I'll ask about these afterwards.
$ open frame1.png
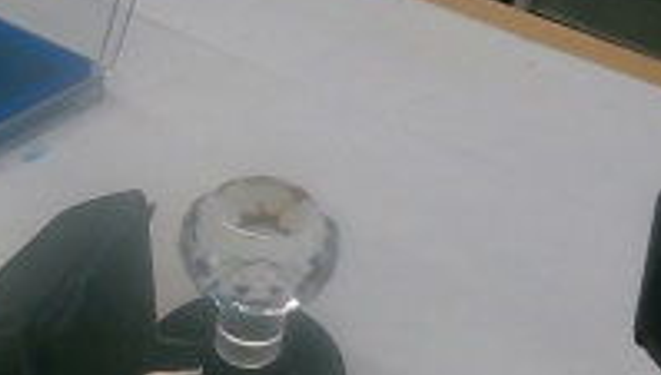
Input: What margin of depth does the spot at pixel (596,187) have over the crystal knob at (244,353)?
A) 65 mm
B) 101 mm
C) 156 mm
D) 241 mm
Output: C
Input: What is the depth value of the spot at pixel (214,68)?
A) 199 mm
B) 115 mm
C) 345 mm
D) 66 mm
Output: C
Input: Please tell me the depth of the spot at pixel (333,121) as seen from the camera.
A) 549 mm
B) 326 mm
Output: B
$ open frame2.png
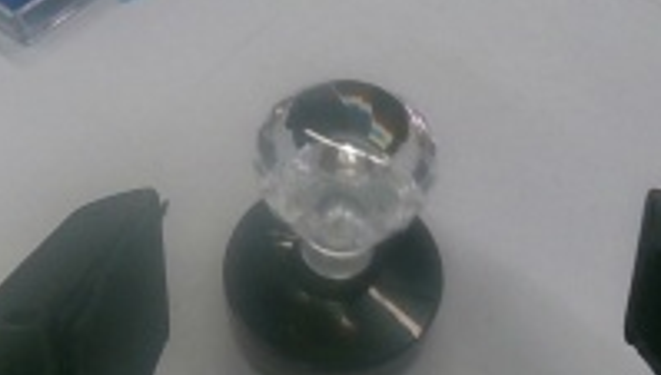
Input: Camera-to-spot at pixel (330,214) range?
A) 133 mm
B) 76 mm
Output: A
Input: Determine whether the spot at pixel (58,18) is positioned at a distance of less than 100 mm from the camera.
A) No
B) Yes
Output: A
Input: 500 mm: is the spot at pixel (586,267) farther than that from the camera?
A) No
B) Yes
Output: A
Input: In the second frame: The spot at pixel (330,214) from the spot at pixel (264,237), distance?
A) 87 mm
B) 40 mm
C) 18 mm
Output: B
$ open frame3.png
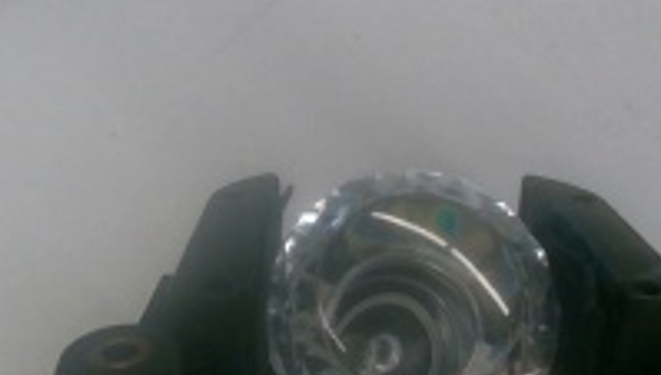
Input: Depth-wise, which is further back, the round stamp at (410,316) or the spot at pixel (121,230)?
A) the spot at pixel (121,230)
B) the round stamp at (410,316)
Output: A
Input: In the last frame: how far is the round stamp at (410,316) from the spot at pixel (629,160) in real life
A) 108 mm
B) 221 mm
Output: A
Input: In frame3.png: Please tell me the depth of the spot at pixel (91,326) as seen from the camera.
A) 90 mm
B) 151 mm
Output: B
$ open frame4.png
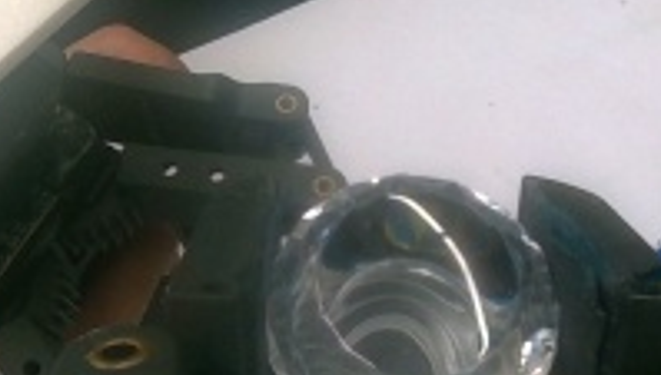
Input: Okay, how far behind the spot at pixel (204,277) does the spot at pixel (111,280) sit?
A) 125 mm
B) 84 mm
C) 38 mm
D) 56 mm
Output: B
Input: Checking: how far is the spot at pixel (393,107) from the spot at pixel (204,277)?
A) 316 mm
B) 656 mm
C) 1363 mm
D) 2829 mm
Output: A
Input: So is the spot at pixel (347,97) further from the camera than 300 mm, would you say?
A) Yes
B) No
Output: A
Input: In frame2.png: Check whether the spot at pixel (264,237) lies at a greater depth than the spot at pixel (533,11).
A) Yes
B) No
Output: B
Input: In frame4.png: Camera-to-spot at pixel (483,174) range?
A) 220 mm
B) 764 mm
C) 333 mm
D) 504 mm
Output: C
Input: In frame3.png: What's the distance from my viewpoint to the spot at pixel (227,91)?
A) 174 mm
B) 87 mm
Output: A
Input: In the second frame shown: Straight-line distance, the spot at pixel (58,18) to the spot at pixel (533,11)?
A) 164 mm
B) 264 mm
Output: A
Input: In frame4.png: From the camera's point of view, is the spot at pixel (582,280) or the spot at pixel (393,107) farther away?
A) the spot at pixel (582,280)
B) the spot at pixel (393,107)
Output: B
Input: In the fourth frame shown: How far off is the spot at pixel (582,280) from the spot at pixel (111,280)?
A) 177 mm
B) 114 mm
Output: B
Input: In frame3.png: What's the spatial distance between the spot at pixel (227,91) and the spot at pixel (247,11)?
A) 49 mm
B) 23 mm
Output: B
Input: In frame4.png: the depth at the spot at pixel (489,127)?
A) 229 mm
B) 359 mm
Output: B
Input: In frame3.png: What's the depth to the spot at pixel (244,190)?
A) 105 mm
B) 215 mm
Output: A
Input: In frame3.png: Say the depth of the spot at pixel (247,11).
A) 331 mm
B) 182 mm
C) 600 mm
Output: B
